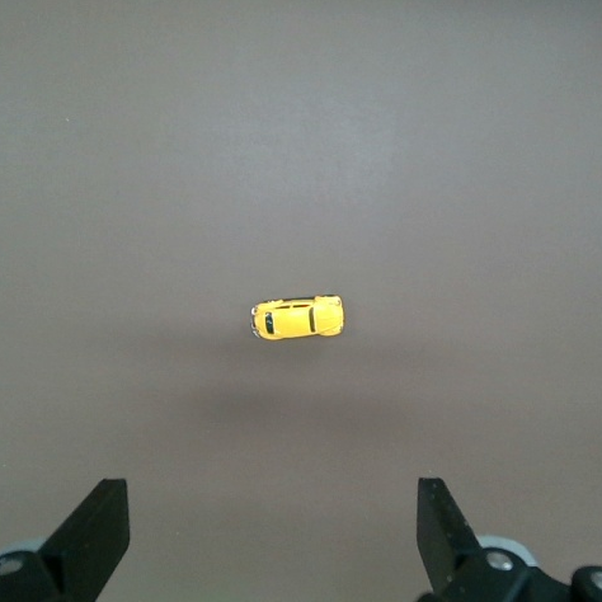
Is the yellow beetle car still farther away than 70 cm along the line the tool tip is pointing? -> nope
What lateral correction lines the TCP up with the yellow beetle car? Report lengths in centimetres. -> right 0.3 cm
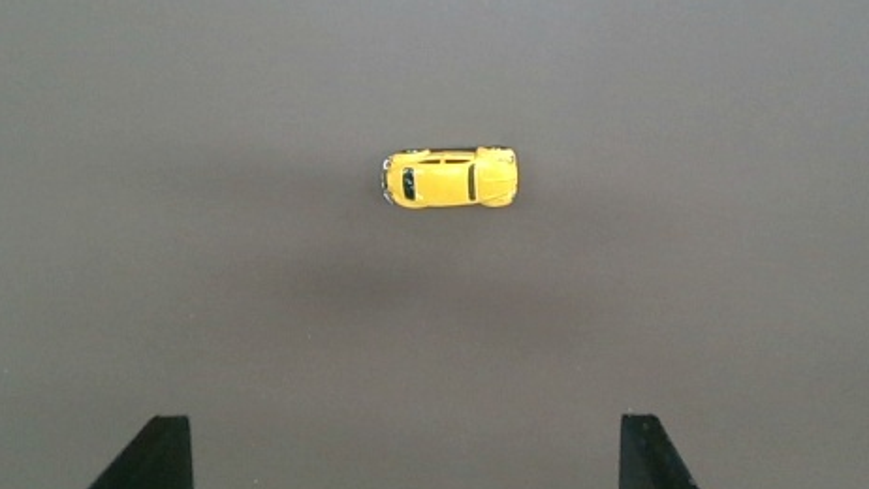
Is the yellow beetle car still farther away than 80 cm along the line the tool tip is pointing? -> nope
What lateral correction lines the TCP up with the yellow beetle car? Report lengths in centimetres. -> right 0.7 cm
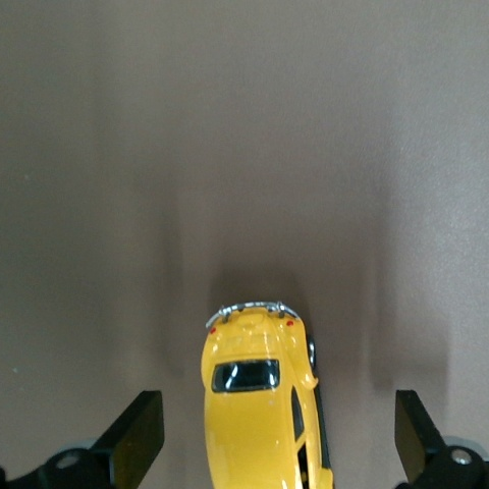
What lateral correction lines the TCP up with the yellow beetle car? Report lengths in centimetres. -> left 0.4 cm
